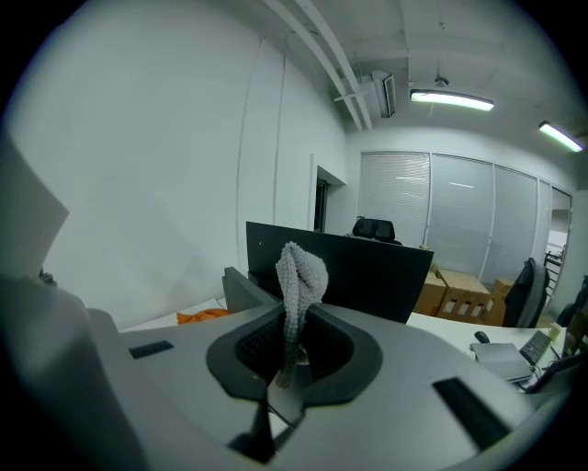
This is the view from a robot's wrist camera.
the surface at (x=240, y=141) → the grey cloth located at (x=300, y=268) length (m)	0.939
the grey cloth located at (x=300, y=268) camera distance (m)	0.085
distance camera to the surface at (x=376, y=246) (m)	0.303
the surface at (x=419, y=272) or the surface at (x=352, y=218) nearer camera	surface at (x=419, y=272)
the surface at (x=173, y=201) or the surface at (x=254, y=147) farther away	surface at (x=254, y=147)
